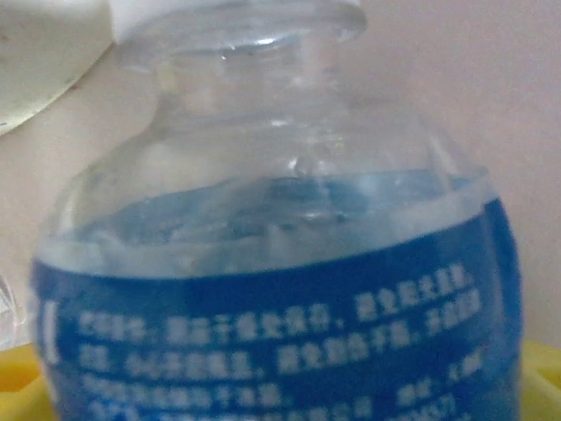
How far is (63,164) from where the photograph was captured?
0.095 m

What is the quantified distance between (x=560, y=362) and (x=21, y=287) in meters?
0.132

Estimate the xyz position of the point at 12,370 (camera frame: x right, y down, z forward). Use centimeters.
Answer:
(-5.1, 3.0, 7.3)

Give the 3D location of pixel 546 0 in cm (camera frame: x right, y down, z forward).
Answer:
(5.5, -4.4, 7.7)

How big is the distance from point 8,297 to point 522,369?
0.414 feet

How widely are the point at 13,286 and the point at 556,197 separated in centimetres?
14.0

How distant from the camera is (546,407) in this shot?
0.192 ft

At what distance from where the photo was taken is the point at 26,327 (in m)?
0.112

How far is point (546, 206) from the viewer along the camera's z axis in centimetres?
8.4

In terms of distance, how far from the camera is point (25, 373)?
0.241 feet

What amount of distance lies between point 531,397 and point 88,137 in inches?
4.14

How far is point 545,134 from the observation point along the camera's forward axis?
8.1 cm

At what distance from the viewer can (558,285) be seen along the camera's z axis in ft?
0.288

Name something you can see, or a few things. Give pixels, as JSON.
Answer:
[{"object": "clear blue-labelled bottle", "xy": [280, 293]}]

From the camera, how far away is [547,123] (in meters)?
0.081
